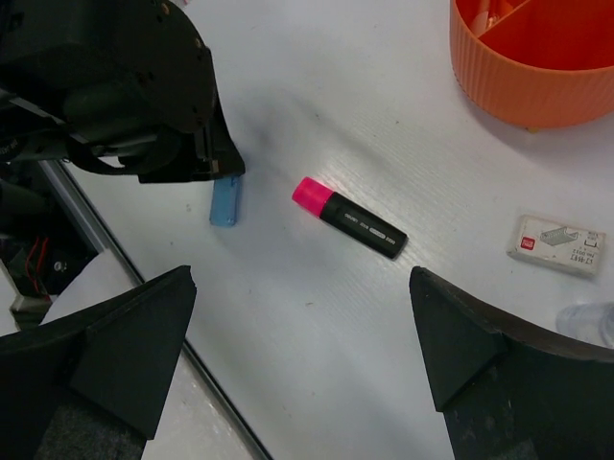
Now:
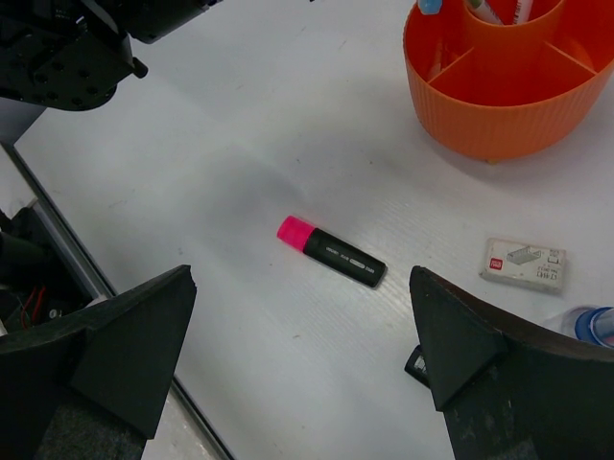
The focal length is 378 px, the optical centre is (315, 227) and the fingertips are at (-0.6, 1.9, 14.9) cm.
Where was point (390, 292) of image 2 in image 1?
[410, 265]
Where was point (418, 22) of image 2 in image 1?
out of view
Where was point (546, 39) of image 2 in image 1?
out of view
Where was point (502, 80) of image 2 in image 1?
[561, 38]
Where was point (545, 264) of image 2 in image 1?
[581, 246]
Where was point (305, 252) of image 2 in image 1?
[322, 217]
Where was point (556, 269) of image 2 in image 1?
[593, 253]
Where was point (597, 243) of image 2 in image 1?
out of view
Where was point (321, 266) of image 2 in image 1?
[338, 233]
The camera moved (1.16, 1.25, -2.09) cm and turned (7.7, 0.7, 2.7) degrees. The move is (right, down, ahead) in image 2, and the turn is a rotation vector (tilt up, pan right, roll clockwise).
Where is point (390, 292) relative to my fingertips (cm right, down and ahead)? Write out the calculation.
Same point in image 1: (410, 265)
Lens distortion: small
Without the rotation = (410, 265) rotated by (-7.7, -0.7, -2.7) degrees = (410, 313)
Shift in y = 313 - 292 = 21 px
Pixels from centre = 313 - 227 = 86 px
Depth = (focal length · move down - pixels from centre · move ahead) / shift = (378 · 1.25 - 86 · (-2.09)) / 21 = (472.5 - (-179.74)) / 21 = 652.24 / 21 = 31.1 cm
Right of the camera = (x - centre x) · depth / focal length = (390 - 315) · 31.1 / 378 = 6.2 cm
Down from the camera = (y - centre y) · depth / focal length = (292 - 227) · 31.1 / 378 = 5.3 cm
From the fingertips = (right, down, depth) - fingertips = (6.2, 5.3, 31.1) - (-0.6, 1.9, 14.9) = (6.8, 3.4, 16.2) cm
Is that point where the fingertips would close? no
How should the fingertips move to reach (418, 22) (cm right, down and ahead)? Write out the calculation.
Same point in image 1: out of view, so can't triangulate
Estimated depth ≈ 30.0 cm
Right of the camera ≈ 8.3 cm
Down from the camera ≈ -16.5 cm
From the fingertips = (right, down, depth) - fingertips = (8.3, -16.5, 30.0) - (-0.6, 1.9, 14.9) = (8.9, -18.4, 15.1) cm
Is that point where the fingertips would close? no
